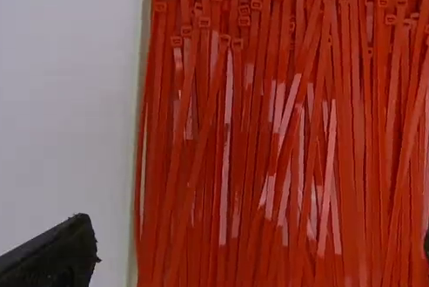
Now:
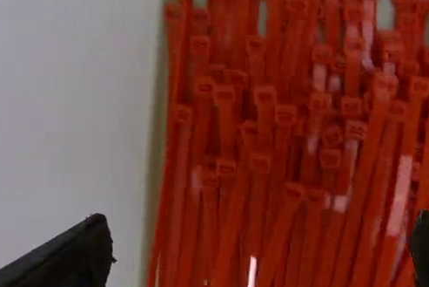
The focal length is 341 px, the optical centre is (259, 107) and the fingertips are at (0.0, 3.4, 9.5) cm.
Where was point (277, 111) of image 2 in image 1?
out of view
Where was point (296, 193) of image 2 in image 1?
[226, 39]
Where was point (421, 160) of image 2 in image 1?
[295, 21]
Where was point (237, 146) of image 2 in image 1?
[192, 19]
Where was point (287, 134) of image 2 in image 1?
[218, 6]
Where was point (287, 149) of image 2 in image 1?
[219, 16]
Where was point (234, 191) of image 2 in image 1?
[191, 42]
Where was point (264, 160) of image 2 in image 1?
[206, 20]
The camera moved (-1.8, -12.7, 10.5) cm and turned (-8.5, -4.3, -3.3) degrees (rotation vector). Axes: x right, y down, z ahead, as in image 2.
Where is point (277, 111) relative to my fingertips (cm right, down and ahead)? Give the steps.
Same point in image 1: out of view, so can't triangulate
Depth ≈ 14.4 cm
Right of the camera = (x - centre x) × depth / focal length = (277 - 259) × 14.4 / 341 = 0.8 cm
Down from the camera = (y - centre y) × depth / focal length = (111 - 107) × 14.4 / 341 = 0.2 cm
Offset = (right, down, depth) - fingertips = (0.8, 0.2, 14.4) - (0.0, 3.4, 9.5) = (0.8, -3.2, 4.9) cm
Would closing now pinch that exact spot? no
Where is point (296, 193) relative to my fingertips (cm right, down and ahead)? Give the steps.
Same point in image 1: (226, 39)
Lens distortion: small
Corrected for the turn = (226, 39) rotated by (8.5, 4.3, 3.3) degrees = (256, -16)
Disparity in y = -16 - 193 = -209 px
Pixels from centre = -16 - 107 = -123 px
Depth = (focal length × move down - pixels from centre × move ahead) / disparity = (341 × (-12.7) - (-123) × 10.5) / (-209) = (-4330.7 - (-1291.5)) / (-209) = -3039.2 / (-209) = 14.5 cm
Right of the camera = (x - centre x) × depth / focal length = (296 - 259) × 14.5 / 341 = 1.6 cm
Down from the camera = (y - centre y) × depth / focal length = (193 - 107) × 14.5 / 341 = 3.7 cm
Offset = (right, down, depth) - fingertips = (1.6, 3.7, 14.5) - (0.0, 3.4, 9.5) = (1.6, 0.3, 5.0) cm
Would closing now pinch that exact spot? no
